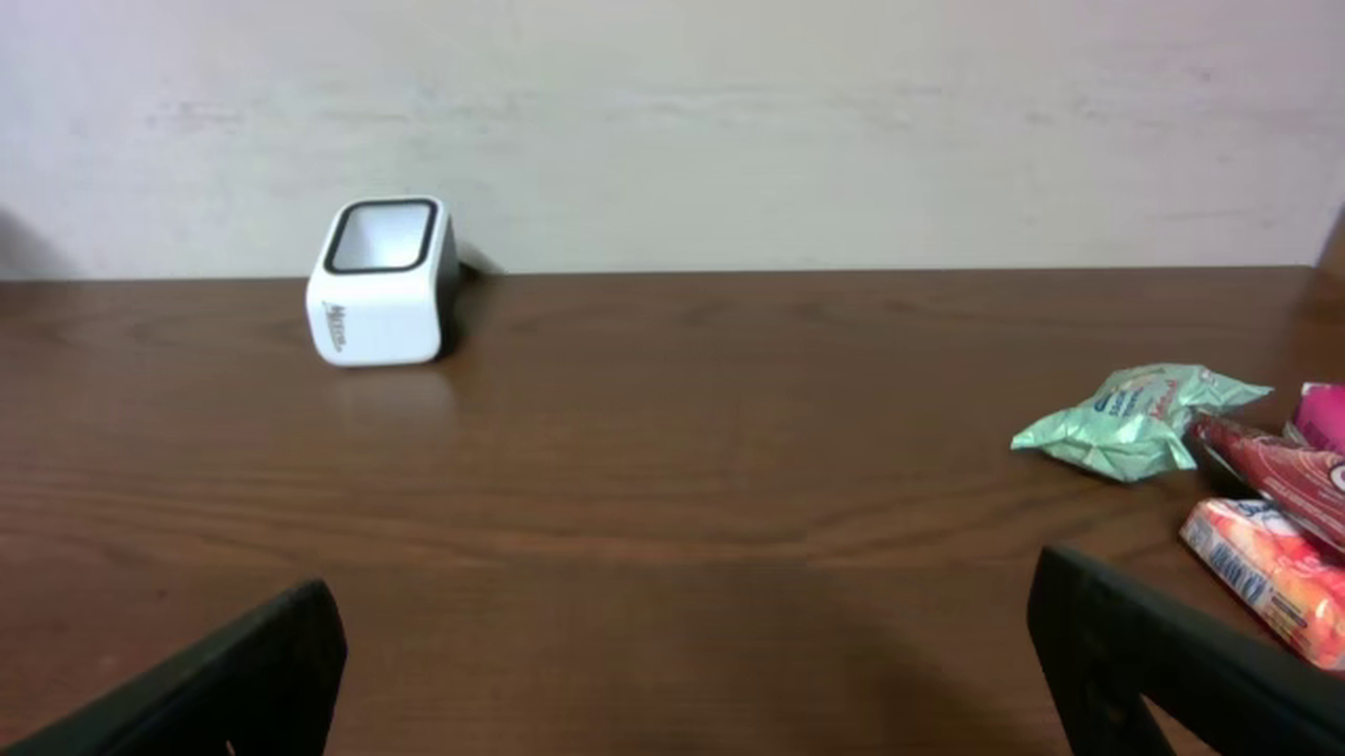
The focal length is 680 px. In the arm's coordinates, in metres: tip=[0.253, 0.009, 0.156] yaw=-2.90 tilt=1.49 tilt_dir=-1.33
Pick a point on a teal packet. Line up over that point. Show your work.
Teal packet: at (1114, 433)
Going straight down, the gripper lands: below the image
Offset right in the image: about 0.227 m
Offset up in the image: about 0.224 m
Image right, in the arm's axes = (cos(yaw), sin(yaw)) = (cos(-2.90), sin(-2.90)) = (-0.971, -0.239)
Image up, in the arm's axes = (-sin(yaw), cos(yaw)) = (0.239, -0.971)
Move = offset right * image right + offset up * image up = 0.227 * (-0.971, -0.239) + 0.224 * (0.239, -0.971) = (-0.167, -0.272) m
New position = tip + move = (0.253, 0.009) + (-0.167, -0.272) = (0.086, -0.263) m
Length of the move = sqrt((-0.167)^2 + (-0.272)^2) = 0.319 m
Lined up before moving (within 0.02 m)? 0.319 >= 0.02, so no
